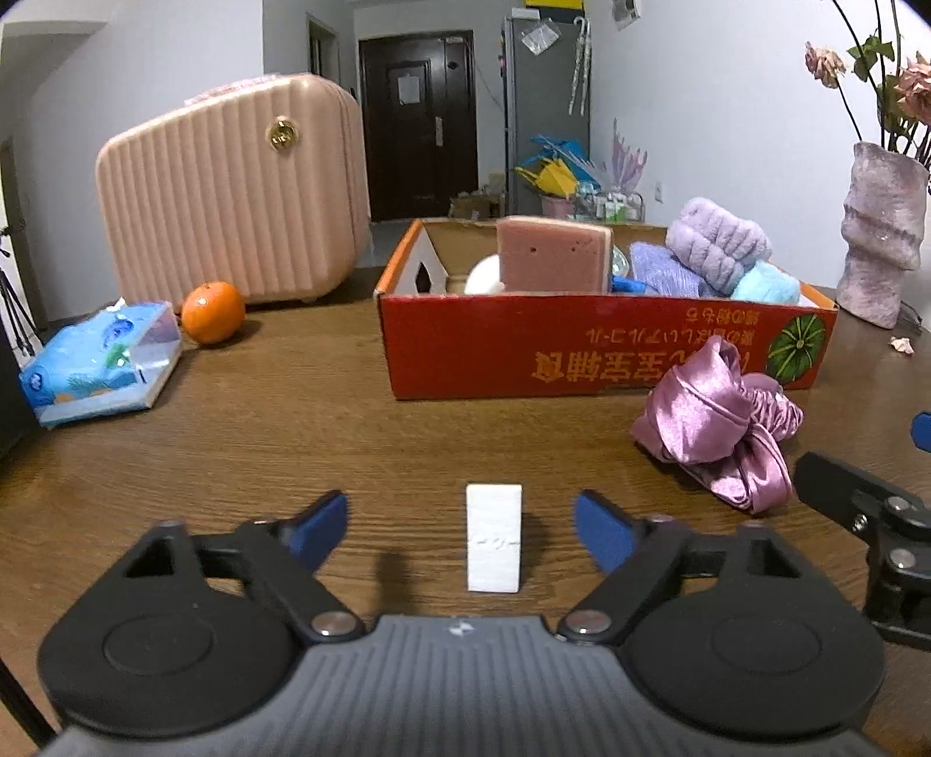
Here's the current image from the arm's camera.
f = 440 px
If image x increased to the left instead, would the x of the lilac headband minus the x of the small white block seen at <493, 544> be positive or negative?
(A) negative (B) positive
=> A
Suppose the pink sponge is rotated so it points at the lilac headband. Does it then point right or left in the camera's view?
(A) right (B) left
=> A
If only the right half of the picture were kept, would the blue tissue pack be cropped out?
(A) yes (B) no
=> A
If a pointer landed on the small white block seen at <493, 544> when it was meant for the blue tissue pack, which direction would correct it, left or right?
(A) right (B) left
=> B
